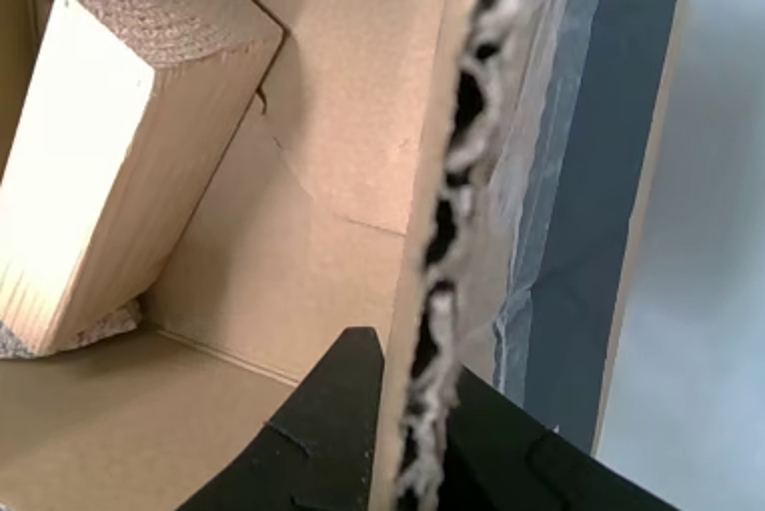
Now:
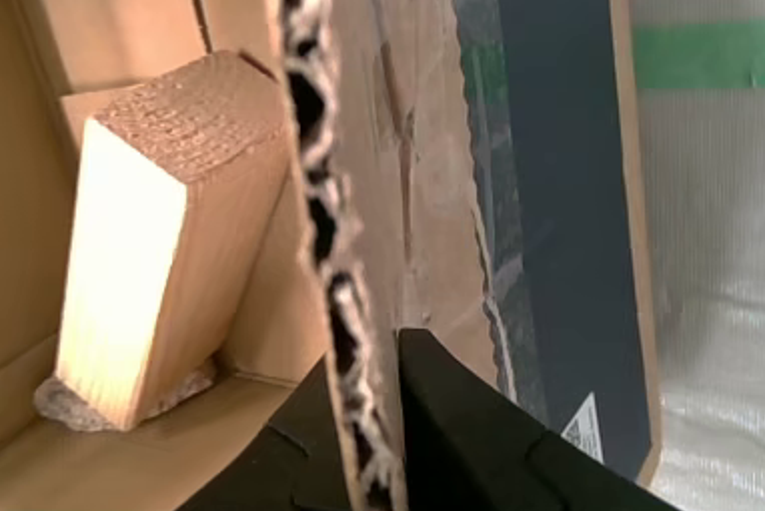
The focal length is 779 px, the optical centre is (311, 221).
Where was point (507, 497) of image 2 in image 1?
on the gripper
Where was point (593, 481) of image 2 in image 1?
on the gripper
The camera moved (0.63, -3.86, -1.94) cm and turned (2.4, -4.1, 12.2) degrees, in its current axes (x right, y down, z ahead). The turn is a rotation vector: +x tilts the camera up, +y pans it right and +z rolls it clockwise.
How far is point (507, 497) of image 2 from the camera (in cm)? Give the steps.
In image 1: it moves with the camera, so can't triangulate
Estimated depth ≈ 6.2 cm
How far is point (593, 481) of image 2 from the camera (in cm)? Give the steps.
In image 1: it moves with the camera, so can't triangulate
Estimated depth ≈ 6.4 cm
